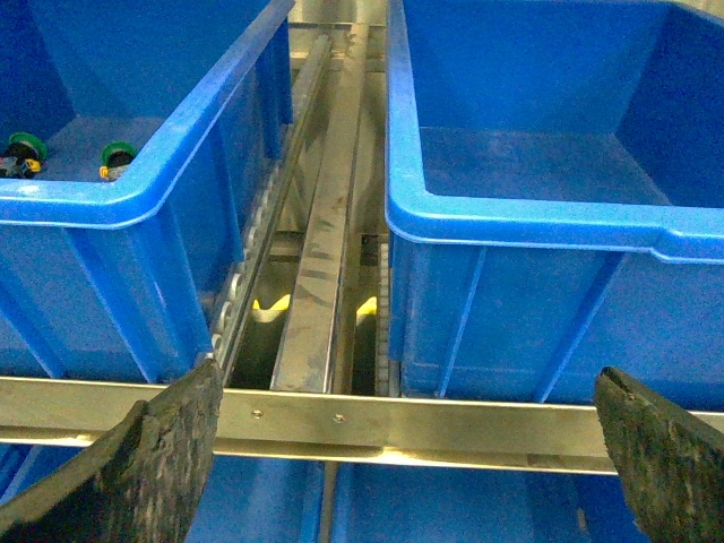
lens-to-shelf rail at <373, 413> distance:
11.5 inches.
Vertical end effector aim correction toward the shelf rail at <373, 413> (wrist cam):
Down.
